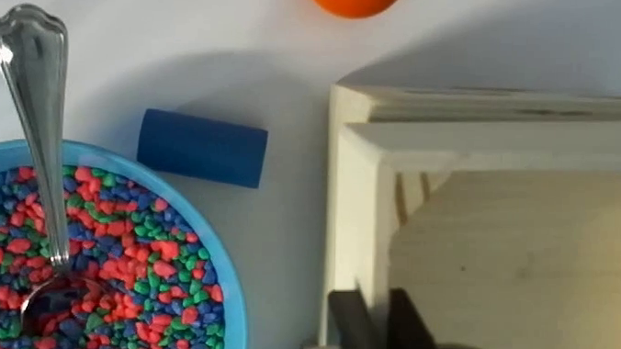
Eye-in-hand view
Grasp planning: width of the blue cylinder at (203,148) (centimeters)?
approx. 3.0 cm

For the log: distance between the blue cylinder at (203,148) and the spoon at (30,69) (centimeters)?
approx. 10.7 cm

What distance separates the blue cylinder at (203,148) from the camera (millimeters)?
approx. 321 mm

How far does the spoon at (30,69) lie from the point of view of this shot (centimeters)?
approx. 22.8 cm

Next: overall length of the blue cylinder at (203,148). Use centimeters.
approx. 6.1 cm

